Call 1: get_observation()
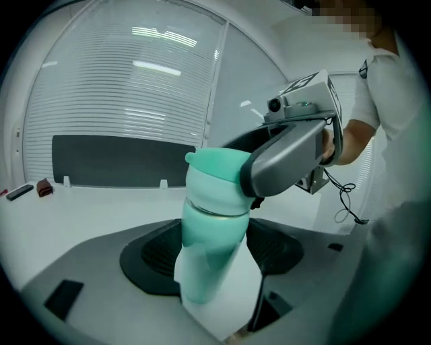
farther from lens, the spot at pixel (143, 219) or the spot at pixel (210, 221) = spot at pixel (143, 219)
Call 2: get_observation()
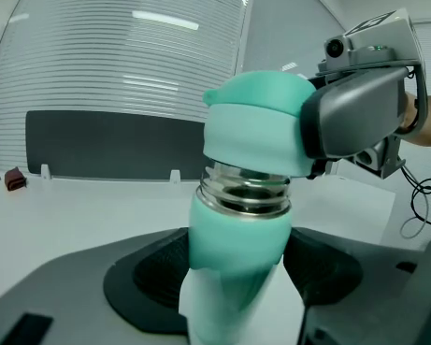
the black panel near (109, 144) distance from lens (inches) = 18.4
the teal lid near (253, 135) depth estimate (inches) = 1.9
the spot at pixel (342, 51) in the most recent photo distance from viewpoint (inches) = 2.6
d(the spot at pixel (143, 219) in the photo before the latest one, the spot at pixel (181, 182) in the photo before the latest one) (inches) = 13.0
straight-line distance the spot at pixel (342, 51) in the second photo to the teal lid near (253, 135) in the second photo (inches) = 5.3
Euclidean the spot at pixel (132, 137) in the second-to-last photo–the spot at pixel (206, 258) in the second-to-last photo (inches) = 21.9
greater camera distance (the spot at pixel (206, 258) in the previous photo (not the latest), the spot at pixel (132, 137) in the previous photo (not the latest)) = spot at pixel (132, 137) in the previous photo (not the latest)
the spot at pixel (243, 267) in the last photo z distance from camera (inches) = 2.6
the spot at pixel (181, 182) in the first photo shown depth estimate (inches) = 23.1
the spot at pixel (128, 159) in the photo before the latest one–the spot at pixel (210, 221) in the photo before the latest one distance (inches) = 21.5
